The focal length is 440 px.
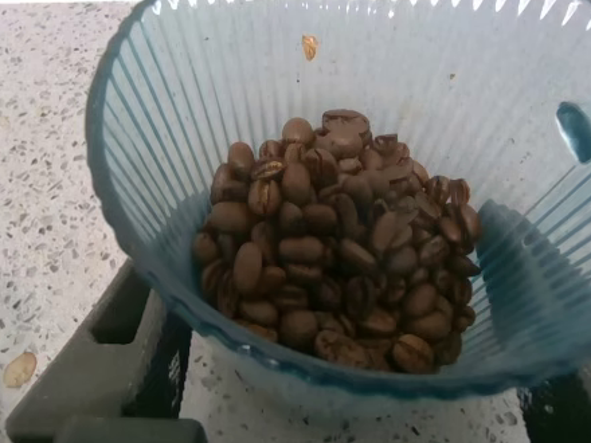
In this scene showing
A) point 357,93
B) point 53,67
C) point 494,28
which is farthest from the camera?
point 53,67

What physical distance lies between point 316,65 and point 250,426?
0.374 feet

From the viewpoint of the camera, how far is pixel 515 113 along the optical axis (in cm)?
12.0

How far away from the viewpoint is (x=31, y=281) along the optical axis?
0.162m

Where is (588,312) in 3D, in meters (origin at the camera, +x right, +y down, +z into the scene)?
(0.056, 0.017, 0.081)

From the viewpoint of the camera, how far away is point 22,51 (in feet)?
0.751

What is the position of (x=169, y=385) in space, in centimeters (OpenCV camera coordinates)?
(-2.5, 3.2, 8.6)

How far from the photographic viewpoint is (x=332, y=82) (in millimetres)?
136

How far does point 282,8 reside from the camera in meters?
0.120

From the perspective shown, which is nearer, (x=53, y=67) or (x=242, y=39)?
(x=242, y=39)

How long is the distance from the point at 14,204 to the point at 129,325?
5.16 inches

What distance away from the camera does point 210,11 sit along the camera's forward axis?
0.109 meters

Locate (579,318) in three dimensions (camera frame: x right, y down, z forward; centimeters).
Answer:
(5.5, 1.9, 8.1)

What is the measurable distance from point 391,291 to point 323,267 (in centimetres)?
1.8

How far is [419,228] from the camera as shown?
110 millimetres

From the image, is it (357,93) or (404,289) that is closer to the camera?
(404,289)

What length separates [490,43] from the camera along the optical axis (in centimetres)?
11.9

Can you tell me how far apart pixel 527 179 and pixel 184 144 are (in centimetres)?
9.2

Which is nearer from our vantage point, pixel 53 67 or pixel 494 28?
pixel 494 28

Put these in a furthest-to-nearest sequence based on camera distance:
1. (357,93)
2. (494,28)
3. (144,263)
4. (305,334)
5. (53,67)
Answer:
(53,67), (357,93), (494,28), (305,334), (144,263)

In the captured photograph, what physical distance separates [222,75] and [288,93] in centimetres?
2.3

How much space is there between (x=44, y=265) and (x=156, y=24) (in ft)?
0.364

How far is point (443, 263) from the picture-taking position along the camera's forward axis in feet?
0.365
